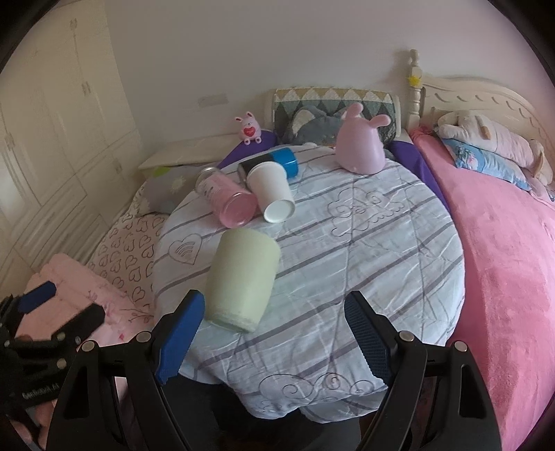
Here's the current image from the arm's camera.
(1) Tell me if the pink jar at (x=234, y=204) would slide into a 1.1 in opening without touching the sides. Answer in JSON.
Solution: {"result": false}
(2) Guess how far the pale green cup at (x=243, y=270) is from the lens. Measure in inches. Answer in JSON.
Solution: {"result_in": 8.5}
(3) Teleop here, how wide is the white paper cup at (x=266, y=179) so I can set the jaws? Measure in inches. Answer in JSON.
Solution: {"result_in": 2.2}
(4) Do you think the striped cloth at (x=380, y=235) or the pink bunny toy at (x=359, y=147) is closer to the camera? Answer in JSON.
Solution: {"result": "striped cloth"}
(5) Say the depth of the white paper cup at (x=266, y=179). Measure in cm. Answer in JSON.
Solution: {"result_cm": 34.3}
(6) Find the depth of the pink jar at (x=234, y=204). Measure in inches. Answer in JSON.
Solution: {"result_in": 12.8}
